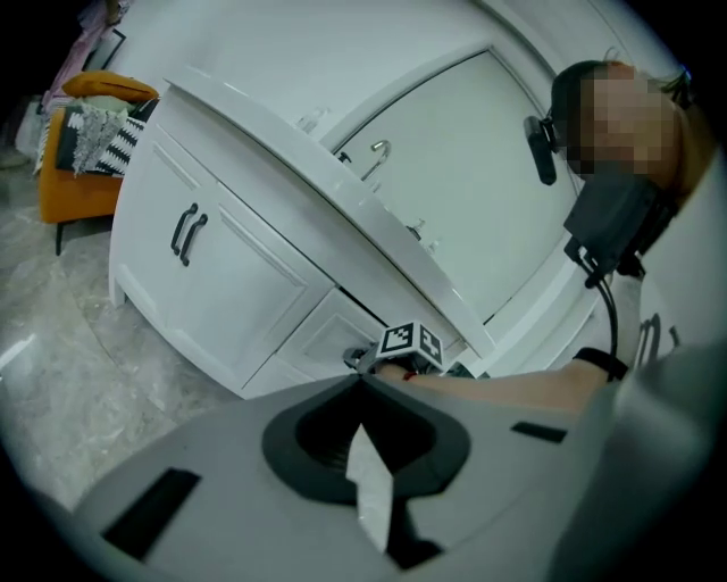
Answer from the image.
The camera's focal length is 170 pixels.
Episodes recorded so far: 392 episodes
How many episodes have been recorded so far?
392 episodes
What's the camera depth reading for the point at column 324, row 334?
Maybe 33.9 cm.
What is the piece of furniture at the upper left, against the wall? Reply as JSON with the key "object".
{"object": "orange chair"}
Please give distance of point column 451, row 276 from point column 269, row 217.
About 107.6 cm.
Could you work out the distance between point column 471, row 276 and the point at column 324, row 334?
Around 110.0 cm.
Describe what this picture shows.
A fisheye view of a room with a white vanity cabinet, a mirror above it, an orange seat with cushions, and a person wearing head-mounted gear reaching an arm toward the cabinet.
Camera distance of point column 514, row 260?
Depth: 101.7 cm.
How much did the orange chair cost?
The photo can't show what the chair cost, so I can't tell.
